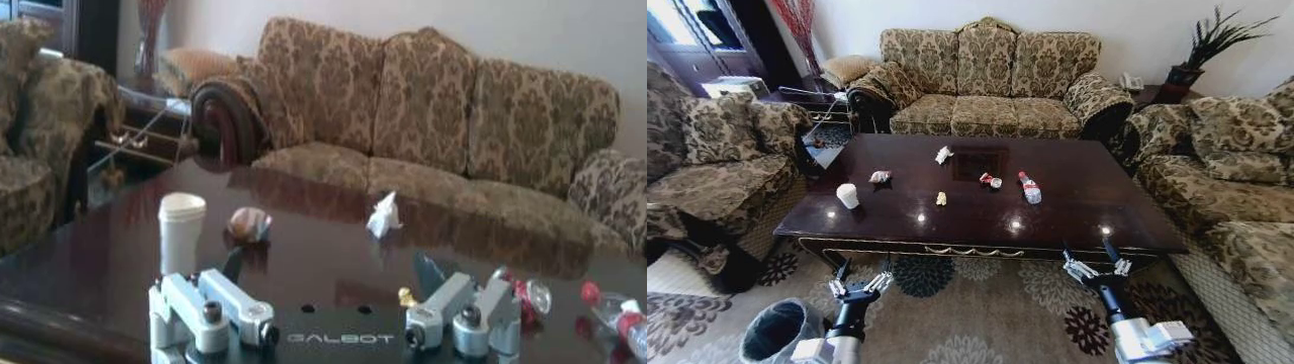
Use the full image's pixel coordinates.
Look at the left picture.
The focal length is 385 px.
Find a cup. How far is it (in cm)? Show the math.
Position in the image: (182, 226)
Edge pixels: (159, 234), (200, 234)
Size in the image = 200 - 159 = 41 px
True size ≈ 6.6 cm
Depth = focal length × true size / size in the image = 385 × 6.6 / 41 = 62.0 cm
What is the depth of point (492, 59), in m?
2.183
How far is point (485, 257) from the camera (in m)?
0.933
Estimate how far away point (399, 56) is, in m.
2.232
